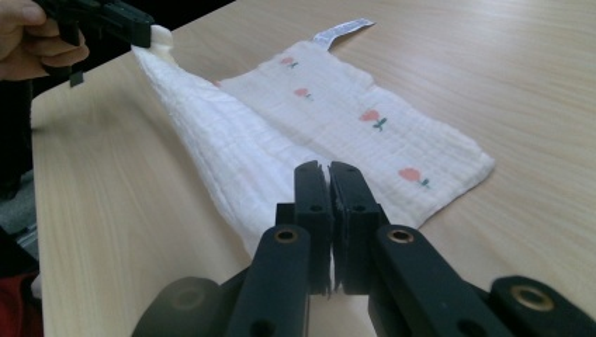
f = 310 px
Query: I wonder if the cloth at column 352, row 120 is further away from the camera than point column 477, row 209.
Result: yes
